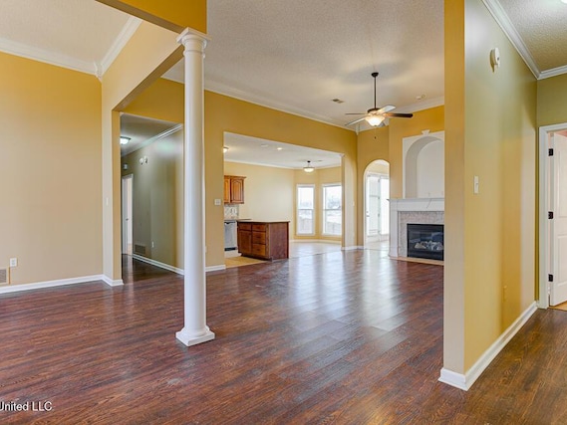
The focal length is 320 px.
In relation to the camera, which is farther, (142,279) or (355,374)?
(142,279)

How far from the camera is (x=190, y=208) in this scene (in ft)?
8.98

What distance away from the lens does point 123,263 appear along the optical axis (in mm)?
6676

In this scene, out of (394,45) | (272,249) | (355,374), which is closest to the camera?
(355,374)

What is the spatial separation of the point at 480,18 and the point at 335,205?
9221mm

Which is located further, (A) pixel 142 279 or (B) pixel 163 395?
(A) pixel 142 279

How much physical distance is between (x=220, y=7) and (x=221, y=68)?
61.7 inches

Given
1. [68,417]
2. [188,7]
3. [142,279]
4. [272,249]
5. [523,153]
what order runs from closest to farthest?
1. [68,417]
2. [188,7]
3. [523,153]
4. [142,279]
5. [272,249]

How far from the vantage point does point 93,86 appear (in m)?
4.84

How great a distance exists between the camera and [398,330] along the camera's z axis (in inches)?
115

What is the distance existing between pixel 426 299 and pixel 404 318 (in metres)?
0.90

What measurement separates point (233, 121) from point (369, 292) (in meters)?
3.84

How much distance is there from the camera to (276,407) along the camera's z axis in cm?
181

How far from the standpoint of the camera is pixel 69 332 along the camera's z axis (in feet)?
9.58

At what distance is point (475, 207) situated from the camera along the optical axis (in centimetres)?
216

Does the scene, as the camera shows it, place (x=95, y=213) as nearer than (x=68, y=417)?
No

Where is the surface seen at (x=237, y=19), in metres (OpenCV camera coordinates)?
(-0.52, -2.20, 3.64)

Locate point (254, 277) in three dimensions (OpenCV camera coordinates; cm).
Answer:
(-48, 108, 533)

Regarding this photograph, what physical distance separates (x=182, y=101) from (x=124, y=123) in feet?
3.90

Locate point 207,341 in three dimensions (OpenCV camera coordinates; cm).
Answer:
(-64, 110, 272)

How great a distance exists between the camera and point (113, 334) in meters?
2.88

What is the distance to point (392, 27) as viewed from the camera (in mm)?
3795

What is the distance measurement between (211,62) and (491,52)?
3.67 metres
